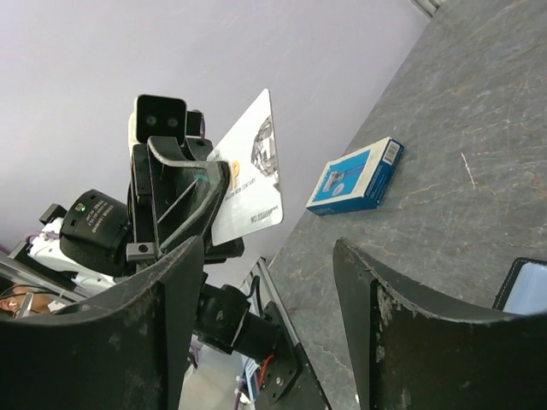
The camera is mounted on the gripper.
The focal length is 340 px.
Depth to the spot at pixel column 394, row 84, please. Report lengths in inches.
27.7 inches

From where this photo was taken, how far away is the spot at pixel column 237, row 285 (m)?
0.849 metres

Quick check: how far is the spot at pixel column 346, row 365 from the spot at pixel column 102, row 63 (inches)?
28.2 inches

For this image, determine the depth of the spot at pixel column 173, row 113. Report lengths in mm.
290 millimetres

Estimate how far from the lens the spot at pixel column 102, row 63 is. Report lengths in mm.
688 millimetres

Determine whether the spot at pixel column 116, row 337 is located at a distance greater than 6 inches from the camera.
nope

